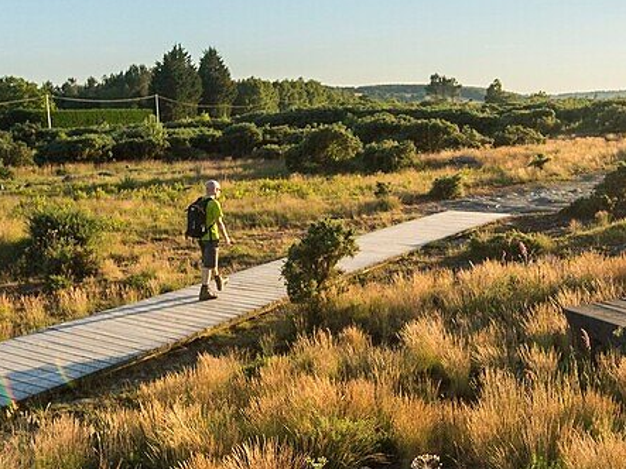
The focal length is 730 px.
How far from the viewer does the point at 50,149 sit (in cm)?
3911

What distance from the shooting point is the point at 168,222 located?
683 inches

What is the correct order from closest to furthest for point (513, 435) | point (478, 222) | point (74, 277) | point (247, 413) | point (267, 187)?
point (513, 435) < point (247, 413) < point (74, 277) < point (478, 222) < point (267, 187)

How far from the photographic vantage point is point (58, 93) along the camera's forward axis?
81.8 metres

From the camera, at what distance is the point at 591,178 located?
75.4 feet

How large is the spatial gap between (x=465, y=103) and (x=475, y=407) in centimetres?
6673

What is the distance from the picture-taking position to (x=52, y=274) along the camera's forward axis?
12.4 m

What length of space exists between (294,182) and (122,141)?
18.5 m

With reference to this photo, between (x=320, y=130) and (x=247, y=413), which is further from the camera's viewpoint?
(x=320, y=130)

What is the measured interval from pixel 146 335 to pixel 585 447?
6301 millimetres

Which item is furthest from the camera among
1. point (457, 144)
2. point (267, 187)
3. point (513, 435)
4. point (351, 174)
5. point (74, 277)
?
point (457, 144)

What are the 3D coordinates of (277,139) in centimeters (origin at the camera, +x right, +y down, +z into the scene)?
(-172, -510, 4015)

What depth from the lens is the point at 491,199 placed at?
1937cm

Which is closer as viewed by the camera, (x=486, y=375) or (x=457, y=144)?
(x=486, y=375)

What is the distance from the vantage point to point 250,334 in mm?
9076

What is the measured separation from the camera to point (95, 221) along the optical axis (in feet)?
44.5

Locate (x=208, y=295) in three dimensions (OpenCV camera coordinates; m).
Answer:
(-1.43, 0.88, 10.61)

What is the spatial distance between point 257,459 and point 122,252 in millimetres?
10856

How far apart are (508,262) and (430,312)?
11.9ft

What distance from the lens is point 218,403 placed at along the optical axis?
19.2ft

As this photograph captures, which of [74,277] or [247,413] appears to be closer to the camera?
[247,413]

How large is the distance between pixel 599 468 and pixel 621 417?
1120 millimetres

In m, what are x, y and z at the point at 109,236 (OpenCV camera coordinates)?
(-4.04, 0.06, 15.55)
